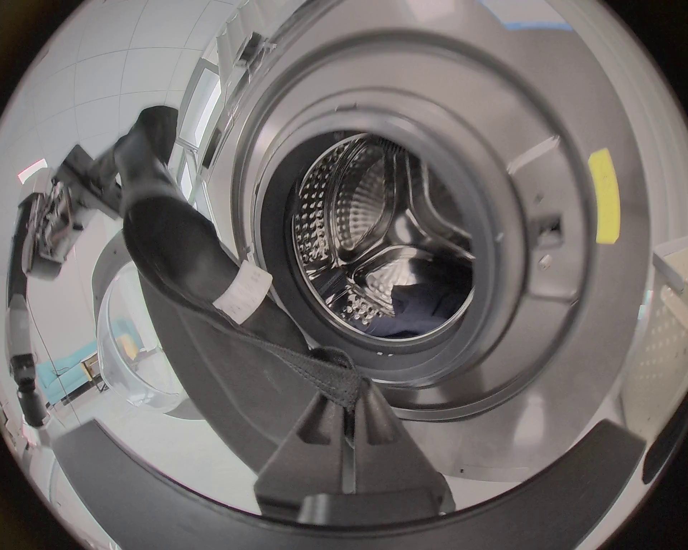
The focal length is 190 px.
### Camera-wise, the surface at 220,199 or the surface at 342,124, which is closer?
The surface at 342,124.

### Camera-wise, the surface at 351,181 or the surface at 333,110, which is closer?
The surface at 333,110.

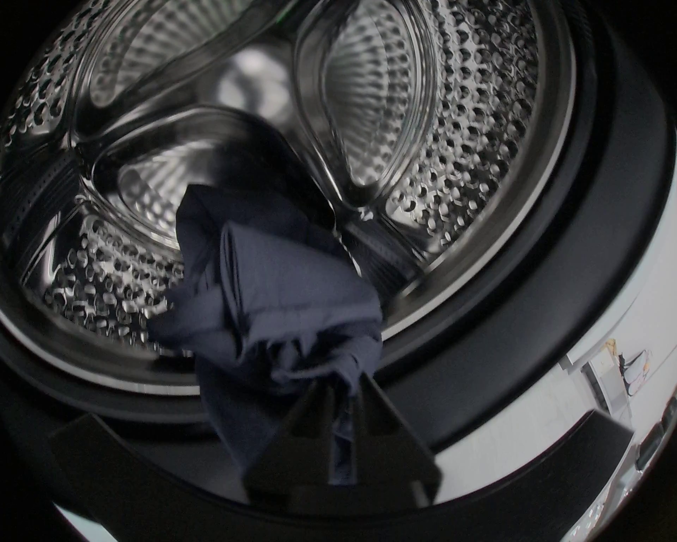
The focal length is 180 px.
### Camera-wise, the surface at 249,112 or the surface at 317,115, which is closer?
The surface at 249,112.

### Camera-wise, the surface at 335,143 or the surface at 457,297, which is closer?
The surface at 457,297.

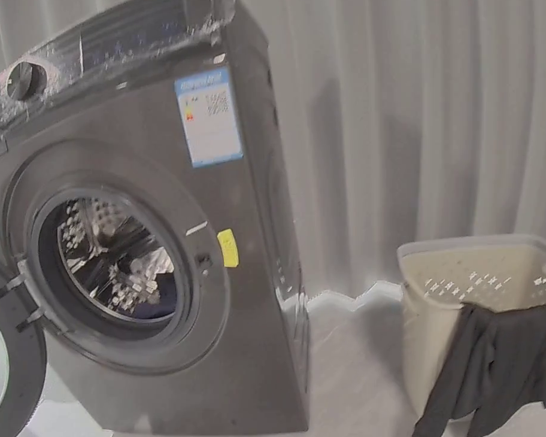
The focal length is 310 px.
### Camera-wise, the surface at 485,168 or the basket at 490,298, which is closer?
The basket at 490,298.

### Camera-wise, the surface at 430,424 or the surface at 334,181, which is closer?
The surface at 430,424.

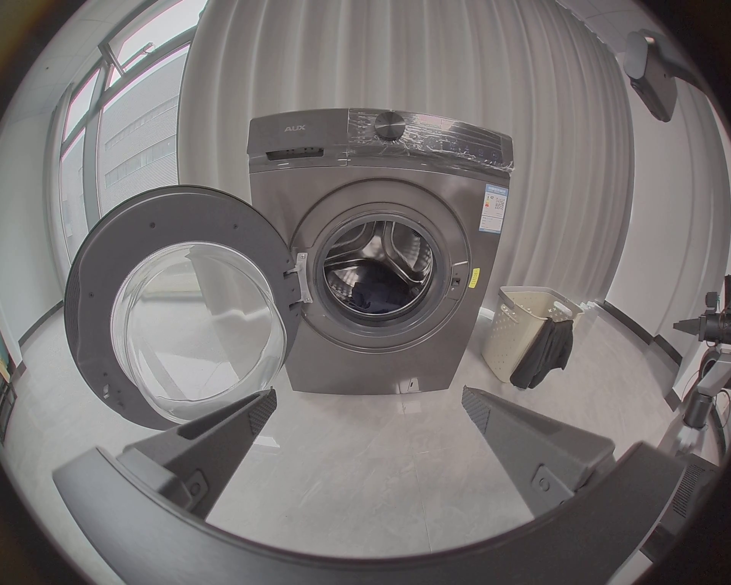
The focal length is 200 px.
### Camera-wise, the surface at 342,109 or the surface at 354,278, which is closer?
The surface at 342,109.

### Camera-wise, the surface at 377,341 or the surface at 246,252, which is closer?
The surface at 246,252.

